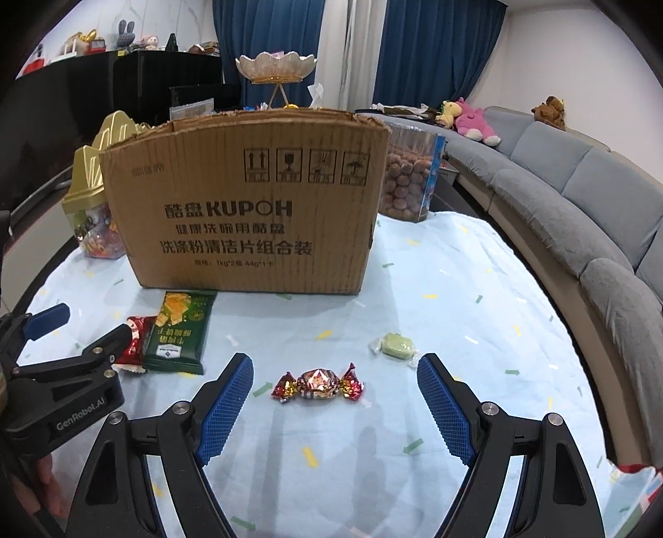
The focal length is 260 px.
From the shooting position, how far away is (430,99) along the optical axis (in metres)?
1.975

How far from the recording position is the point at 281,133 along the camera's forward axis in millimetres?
136

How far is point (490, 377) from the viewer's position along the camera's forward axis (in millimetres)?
179

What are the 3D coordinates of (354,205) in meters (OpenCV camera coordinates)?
(0.014, -0.056, 0.175)

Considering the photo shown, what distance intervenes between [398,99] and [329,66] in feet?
2.505

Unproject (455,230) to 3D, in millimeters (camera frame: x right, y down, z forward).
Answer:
(185, -84, 357)

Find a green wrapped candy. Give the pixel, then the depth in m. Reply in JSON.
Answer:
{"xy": [394, 346], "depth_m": 0.192}

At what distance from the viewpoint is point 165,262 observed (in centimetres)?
19.6

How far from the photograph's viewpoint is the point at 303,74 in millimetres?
442

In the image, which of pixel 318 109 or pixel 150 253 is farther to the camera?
pixel 318 109

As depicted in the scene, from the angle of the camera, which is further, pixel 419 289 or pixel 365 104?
pixel 365 104

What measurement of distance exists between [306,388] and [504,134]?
8.027 feet

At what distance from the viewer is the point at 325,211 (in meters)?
0.177

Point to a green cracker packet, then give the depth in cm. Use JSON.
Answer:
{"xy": [182, 331], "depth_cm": 17.7}

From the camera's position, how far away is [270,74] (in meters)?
0.406

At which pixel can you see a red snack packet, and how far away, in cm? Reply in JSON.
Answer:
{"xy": [139, 337], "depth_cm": 16.1}

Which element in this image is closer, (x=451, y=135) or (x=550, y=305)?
(x=550, y=305)

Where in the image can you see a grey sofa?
[580,199]

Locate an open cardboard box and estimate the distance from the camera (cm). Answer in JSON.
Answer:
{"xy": [253, 207], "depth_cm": 17.0}

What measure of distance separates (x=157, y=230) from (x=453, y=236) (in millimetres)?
367

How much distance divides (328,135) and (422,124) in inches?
80.36

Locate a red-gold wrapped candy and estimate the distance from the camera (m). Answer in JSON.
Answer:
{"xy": [318, 386], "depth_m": 0.154}

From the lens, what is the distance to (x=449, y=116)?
1862 mm
